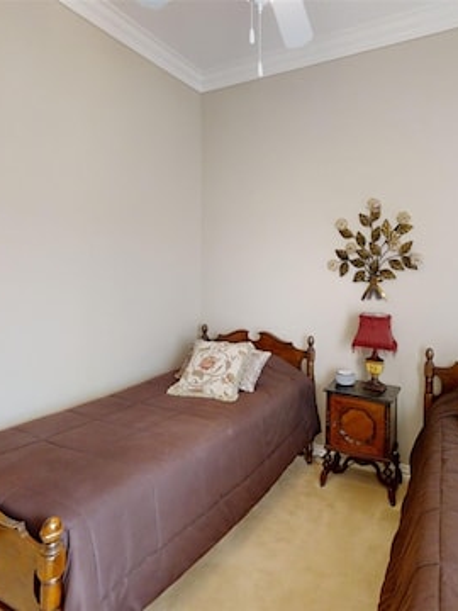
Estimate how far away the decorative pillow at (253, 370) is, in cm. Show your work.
Opposite edges: (262, 350), (241, 391)
Real size ≈ 33.5 cm
Size in pixels = sqrt((262 - 241)^2 + (391 - 350)^2) = 46 px
Focal length ≈ 410 px
Distance from the camera = focal length * real size / size in pixels = 410 * 33.5 / 46 = 298.6 cm
